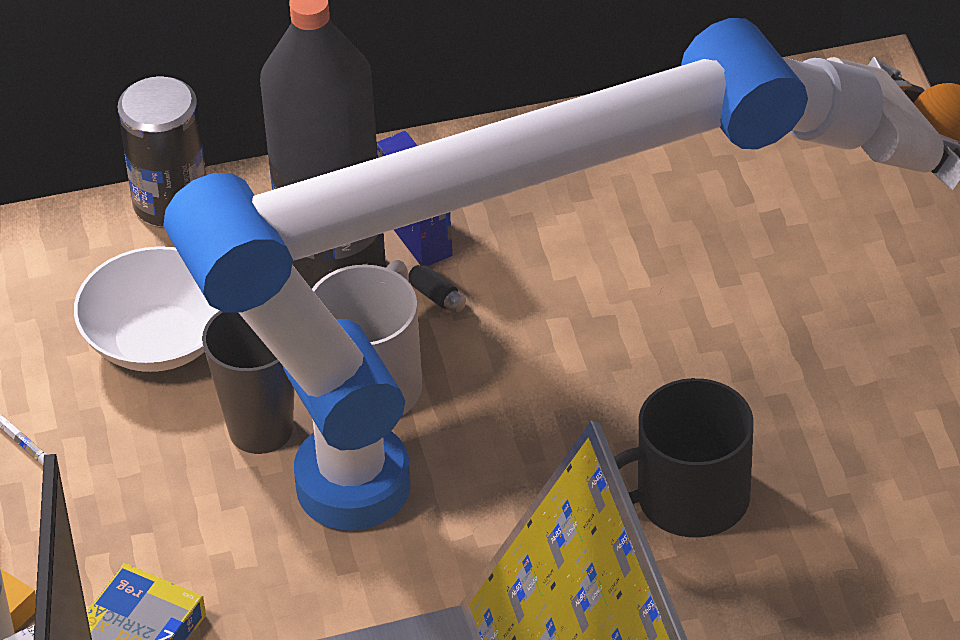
the spot at (277,57) distance from viewpoint ... 2.61 metres
the bowl at (143,310) distance from viewpoint ... 2.79 metres
the cup at (248,385) distance from viewpoint ... 2.61 metres
